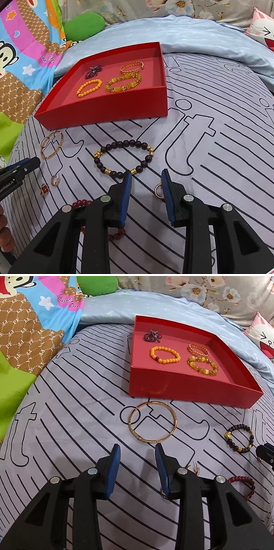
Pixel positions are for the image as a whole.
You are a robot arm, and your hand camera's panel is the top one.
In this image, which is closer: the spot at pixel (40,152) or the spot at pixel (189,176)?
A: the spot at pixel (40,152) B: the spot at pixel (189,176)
B
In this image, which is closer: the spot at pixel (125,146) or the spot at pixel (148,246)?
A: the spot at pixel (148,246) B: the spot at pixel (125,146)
A
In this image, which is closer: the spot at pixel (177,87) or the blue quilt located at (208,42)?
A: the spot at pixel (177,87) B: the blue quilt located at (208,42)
A
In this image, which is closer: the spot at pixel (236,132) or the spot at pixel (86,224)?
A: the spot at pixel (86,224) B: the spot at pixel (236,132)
A
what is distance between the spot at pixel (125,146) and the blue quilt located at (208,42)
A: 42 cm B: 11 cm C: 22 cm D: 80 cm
A
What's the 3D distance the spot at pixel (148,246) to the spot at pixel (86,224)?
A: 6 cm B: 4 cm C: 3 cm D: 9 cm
D
